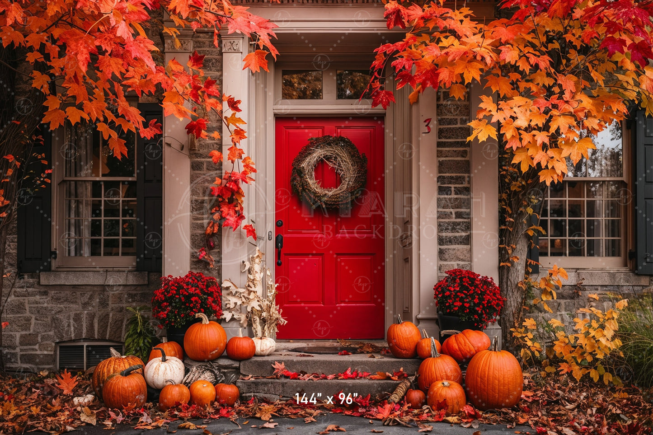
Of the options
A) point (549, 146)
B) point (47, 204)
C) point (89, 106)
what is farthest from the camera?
point (47, 204)

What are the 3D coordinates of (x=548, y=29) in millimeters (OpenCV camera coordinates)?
(1967, -1663, 4297)

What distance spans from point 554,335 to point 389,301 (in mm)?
1767

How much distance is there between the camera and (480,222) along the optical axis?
4.87m

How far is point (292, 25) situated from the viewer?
504 cm

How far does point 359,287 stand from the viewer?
218 inches

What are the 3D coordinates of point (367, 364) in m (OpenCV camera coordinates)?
(0.38, 1.35, 4.46)

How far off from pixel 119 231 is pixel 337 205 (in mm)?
2512

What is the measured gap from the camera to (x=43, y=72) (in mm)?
5105

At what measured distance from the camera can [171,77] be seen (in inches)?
162

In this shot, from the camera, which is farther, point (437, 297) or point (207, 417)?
point (437, 297)

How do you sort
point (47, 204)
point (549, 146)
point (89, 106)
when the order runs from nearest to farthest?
1. point (89, 106)
2. point (549, 146)
3. point (47, 204)

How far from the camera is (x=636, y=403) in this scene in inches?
160

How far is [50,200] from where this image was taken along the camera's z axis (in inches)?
212

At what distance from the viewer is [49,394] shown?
4.64 meters

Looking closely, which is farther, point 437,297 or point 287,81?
point 287,81

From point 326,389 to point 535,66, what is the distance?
146 inches

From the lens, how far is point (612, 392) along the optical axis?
14.3ft

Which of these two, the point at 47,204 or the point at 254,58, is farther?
the point at 47,204

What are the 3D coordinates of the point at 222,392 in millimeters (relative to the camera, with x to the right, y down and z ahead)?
(-891, 1496, 4145)

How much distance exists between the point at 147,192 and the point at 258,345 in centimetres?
209

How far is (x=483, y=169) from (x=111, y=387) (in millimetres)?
3955

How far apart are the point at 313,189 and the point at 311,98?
1.08m
